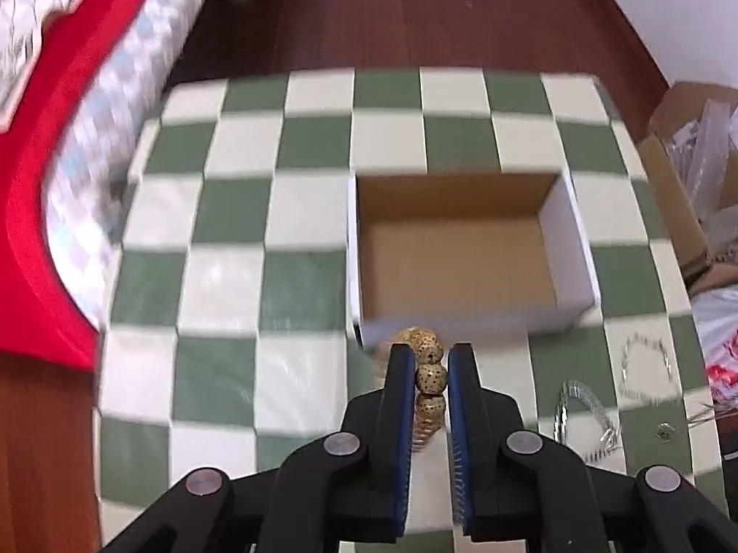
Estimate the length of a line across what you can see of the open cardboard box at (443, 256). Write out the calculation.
True size ≈ 19.5 cm
Endpoints: (356, 260), (586, 252)
Size in pixels = √((586 − 356)² + (260 − 252)²) = 230 px
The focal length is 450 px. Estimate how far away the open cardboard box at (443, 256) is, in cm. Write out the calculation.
Distance = focal length × true size ÷ size in pixels = 450 × 19.5 ÷ 230 = 38.2 cm
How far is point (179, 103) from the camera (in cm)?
45.6
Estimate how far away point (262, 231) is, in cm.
39.4
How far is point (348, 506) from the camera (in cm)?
6.8
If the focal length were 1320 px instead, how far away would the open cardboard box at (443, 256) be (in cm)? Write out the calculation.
Distance = focal length × true size ÷ size in pixels = 1320 × 19.5 ÷ 230 = 111.9 cm
